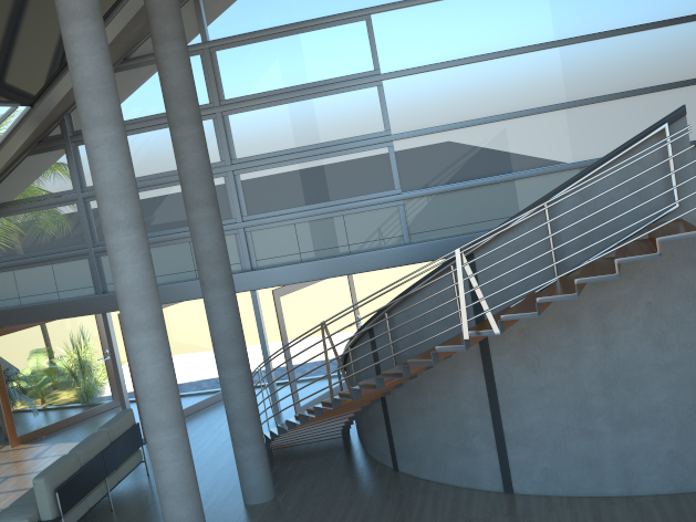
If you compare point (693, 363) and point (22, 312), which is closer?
point (693, 363)

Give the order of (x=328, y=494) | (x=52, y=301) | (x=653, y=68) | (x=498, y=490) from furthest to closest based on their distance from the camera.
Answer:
1. (x=52, y=301)
2. (x=653, y=68)
3. (x=328, y=494)
4. (x=498, y=490)

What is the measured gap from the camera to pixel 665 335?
931cm

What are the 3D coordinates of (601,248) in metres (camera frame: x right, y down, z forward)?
(2.38, -0.12, 9.33)

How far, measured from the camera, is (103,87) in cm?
849

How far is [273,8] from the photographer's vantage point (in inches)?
570

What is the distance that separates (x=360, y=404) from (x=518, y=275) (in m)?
2.44

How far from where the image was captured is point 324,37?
14.4 meters

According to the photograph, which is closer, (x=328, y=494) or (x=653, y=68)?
(x=328, y=494)

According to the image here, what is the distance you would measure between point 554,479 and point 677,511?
126cm

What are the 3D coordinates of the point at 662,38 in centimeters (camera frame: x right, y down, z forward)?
(452, -321, 1433)

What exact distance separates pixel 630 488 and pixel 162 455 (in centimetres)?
452

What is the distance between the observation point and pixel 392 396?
11288mm

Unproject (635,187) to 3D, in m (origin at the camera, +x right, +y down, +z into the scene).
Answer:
(2.65, -0.68, 9.16)

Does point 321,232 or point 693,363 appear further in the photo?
point 321,232

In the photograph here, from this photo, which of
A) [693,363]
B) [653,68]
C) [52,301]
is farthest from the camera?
[52,301]

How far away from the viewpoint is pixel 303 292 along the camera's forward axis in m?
15.2

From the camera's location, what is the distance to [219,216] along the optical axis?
11.0m

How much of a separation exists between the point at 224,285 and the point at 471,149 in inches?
202

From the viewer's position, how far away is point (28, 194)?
15.7 meters

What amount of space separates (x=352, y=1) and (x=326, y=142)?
2.07 meters

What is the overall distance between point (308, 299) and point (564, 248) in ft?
21.1

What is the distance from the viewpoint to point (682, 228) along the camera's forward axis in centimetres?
829
